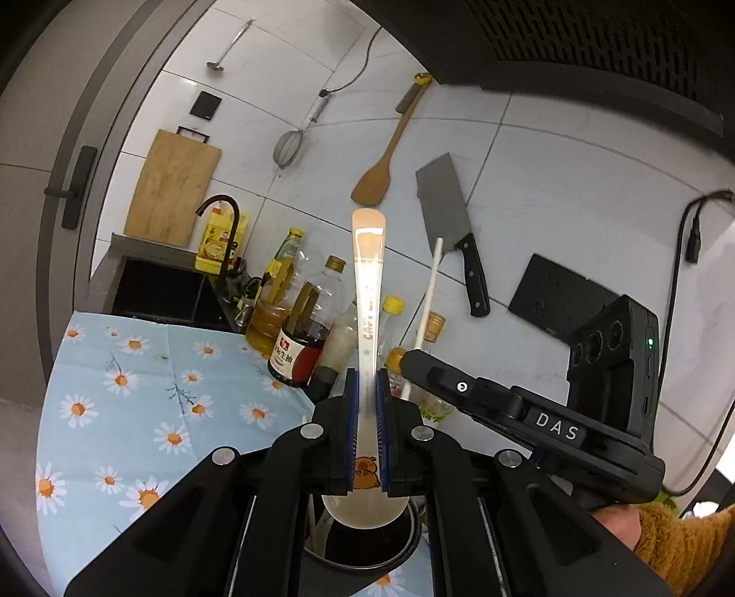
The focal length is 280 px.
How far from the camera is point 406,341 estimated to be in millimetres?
457

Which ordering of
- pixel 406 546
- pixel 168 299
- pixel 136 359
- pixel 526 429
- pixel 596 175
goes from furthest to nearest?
pixel 168 299, pixel 136 359, pixel 596 175, pixel 406 546, pixel 526 429

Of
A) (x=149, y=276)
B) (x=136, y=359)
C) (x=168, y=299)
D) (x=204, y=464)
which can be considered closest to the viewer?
(x=204, y=464)

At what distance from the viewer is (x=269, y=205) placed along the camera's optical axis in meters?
0.93

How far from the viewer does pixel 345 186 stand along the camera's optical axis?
64.6 centimetres

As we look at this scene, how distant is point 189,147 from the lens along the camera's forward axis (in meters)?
0.68

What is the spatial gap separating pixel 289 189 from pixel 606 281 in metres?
0.88

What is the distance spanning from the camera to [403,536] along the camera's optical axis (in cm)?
14.4

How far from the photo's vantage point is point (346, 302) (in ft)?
1.72

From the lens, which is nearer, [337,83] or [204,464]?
[204,464]

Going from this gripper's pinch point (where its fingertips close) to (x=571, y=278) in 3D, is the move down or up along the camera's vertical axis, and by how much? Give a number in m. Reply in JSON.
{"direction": "up", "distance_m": 0.072}

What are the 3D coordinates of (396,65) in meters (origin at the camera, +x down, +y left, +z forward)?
(-0.706, -0.080, 0.602)

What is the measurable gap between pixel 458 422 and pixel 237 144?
103.6 centimetres

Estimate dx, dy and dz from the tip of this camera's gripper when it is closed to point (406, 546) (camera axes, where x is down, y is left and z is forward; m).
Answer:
(0.119, -0.024, 0.003)

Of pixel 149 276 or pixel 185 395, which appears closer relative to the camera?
pixel 185 395

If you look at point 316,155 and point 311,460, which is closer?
point 311,460

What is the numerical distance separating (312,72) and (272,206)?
576mm

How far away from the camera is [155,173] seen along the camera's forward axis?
64.5cm

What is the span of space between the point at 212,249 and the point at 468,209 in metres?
0.83

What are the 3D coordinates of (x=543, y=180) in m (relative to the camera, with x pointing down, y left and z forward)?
(-0.191, -0.263, 0.338)

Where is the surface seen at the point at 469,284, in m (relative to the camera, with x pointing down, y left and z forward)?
(-0.032, -0.145, 0.392)

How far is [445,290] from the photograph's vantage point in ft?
1.43

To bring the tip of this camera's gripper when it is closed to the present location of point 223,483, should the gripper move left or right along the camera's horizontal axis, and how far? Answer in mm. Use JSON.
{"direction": "left", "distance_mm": 36}

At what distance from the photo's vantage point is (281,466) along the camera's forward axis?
6.3 centimetres

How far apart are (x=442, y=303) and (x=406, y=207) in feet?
0.66

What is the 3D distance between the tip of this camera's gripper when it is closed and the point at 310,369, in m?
0.42

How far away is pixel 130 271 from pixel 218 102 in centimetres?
62.9
